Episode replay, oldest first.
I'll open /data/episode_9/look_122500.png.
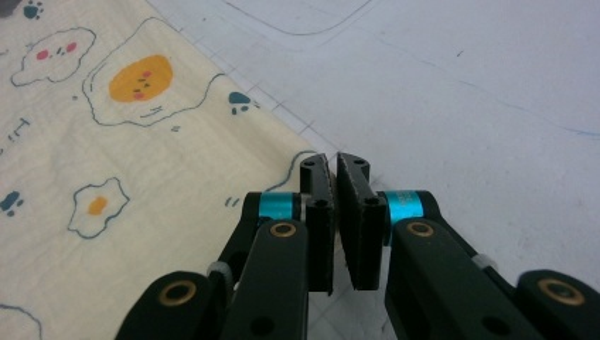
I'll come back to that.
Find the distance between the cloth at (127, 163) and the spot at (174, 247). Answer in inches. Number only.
2

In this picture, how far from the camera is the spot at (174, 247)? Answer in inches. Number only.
5

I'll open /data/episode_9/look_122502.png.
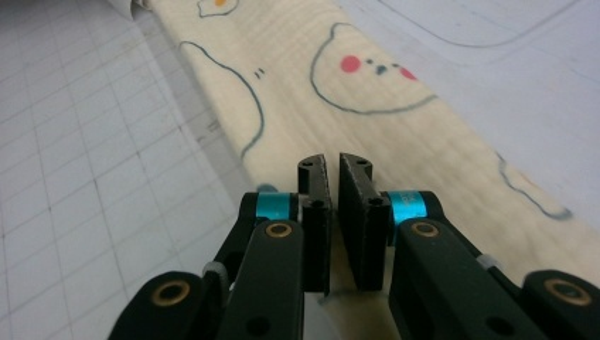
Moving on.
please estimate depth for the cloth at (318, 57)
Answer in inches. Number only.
5

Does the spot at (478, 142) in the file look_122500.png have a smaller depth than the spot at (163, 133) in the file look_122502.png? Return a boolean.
true

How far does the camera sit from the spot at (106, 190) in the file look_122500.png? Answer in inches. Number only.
6

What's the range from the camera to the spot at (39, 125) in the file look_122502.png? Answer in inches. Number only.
7

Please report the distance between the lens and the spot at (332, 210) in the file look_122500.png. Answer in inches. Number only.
3

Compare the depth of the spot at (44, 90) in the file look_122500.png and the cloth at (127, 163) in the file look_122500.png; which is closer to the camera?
cloth at (127, 163) in the file look_122500.png

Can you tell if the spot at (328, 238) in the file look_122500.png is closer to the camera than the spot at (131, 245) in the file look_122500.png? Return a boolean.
true

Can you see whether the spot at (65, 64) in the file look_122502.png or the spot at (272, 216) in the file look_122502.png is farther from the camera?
spot at (65, 64) in the file look_122502.png

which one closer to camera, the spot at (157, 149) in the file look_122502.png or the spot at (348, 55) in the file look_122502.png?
spot at (348, 55) in the file look_122502.png

